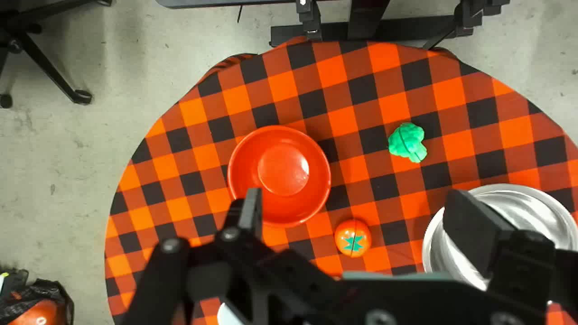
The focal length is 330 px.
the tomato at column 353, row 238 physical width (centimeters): 5.7
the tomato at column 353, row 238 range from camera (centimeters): 52.7
